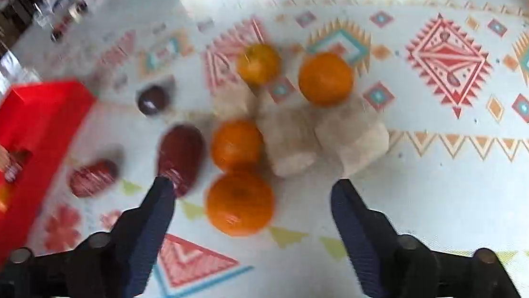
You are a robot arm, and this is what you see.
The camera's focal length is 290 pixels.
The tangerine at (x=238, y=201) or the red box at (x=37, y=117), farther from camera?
the red box
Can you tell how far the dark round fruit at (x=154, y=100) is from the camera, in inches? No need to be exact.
roughly 9 in
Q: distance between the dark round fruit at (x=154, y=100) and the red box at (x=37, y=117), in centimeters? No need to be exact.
roughly 23 cm
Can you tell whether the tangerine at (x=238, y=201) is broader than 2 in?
no
